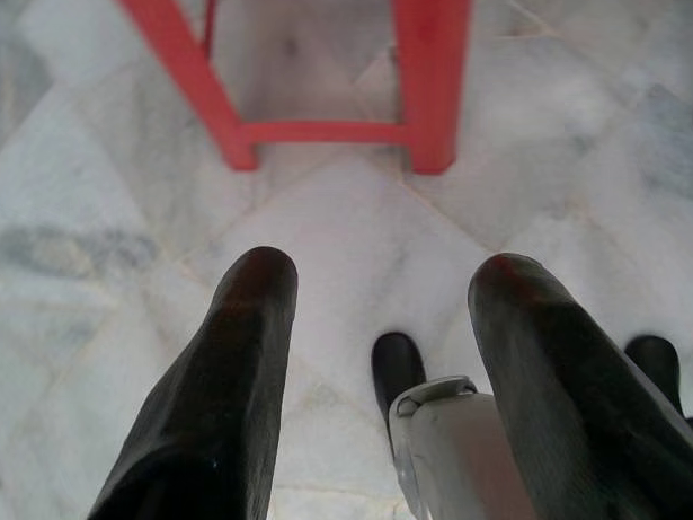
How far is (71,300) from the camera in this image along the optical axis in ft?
2.290

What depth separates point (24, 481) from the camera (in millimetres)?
683

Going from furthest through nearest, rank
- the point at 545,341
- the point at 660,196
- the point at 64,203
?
the point at 64,203 > the point at 660,196 > the point at 545,341

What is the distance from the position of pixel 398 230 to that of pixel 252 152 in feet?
0.747

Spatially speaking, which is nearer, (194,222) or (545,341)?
(545,341)

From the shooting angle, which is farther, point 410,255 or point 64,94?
point 64,94

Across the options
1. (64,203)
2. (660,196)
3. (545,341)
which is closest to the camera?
(545,341)

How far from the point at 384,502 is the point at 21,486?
1.756 feet

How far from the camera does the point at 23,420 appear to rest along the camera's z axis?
0.691 meters

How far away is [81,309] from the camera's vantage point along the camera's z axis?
69.5 cm

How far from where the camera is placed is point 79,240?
0.705 meters

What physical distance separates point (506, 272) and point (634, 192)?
25.89 inches

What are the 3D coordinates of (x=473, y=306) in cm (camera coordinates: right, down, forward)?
(2.9, 1.1, 10.6)

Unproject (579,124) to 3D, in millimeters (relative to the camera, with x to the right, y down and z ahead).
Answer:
(332, -192, 647)

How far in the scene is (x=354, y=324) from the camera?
0.649 metres

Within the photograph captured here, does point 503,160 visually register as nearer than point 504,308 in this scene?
No

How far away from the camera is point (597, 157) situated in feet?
2.099

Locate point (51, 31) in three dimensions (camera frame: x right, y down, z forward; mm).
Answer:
(-489, -379, 761)

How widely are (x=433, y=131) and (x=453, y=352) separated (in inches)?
11.85

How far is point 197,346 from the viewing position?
6.7 cm

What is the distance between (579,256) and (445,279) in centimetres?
18.7

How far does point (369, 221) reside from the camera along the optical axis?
659mm

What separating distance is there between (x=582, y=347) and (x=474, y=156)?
626 millimetres
